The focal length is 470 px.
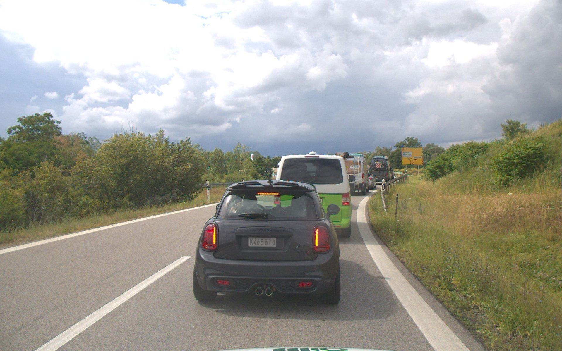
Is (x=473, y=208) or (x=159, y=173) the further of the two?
(x=159, y=173)

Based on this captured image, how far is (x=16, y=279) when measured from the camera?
6817 mm

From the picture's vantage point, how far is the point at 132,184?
92.0 feet

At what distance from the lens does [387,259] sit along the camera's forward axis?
8.54 meters

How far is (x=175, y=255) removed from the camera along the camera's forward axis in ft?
28.8

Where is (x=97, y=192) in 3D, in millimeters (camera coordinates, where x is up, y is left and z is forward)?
(-989, 9878, 24856)

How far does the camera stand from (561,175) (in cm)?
1980

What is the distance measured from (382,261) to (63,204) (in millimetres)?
17104

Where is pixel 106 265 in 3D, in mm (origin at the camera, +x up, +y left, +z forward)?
(-1470, 2965, 7843)

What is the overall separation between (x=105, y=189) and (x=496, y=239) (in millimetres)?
22227

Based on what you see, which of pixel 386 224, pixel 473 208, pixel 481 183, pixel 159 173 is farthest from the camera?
pixel 159 173

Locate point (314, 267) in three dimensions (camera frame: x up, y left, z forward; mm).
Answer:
(-994, -315, 5172)

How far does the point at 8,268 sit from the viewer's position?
7485 mm

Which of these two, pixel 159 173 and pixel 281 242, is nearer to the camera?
pixel 281 242

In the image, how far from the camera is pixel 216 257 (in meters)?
5.28

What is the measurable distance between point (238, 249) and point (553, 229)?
28.8 feet

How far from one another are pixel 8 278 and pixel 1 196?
436 inches

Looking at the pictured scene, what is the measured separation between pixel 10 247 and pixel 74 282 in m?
4.18

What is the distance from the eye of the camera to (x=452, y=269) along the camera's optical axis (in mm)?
6642

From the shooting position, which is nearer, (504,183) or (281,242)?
(281,242)

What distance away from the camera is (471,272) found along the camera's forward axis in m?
6.53

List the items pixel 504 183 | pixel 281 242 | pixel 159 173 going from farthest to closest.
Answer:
pixel 159 173
pixel 504 183
pixel 281 242

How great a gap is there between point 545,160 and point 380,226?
1437cm
